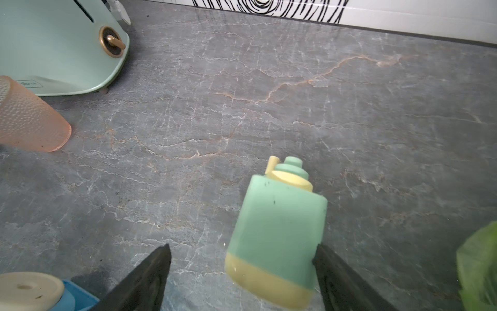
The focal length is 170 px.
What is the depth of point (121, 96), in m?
0.286
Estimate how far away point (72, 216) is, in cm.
21.7
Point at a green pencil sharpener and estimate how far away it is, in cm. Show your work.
Pixel: (277, 232)
Edges: (238, 215), (320, 242)
Span in the image = sqrt((320 - 238)^2 + (242 - 215)^2) = 86 px
True span ≈ 5.0 cm
Distance = focal length * true span / span in the image = 170 * 5.0 / 86 = 9.9 cm
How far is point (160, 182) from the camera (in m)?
0.218
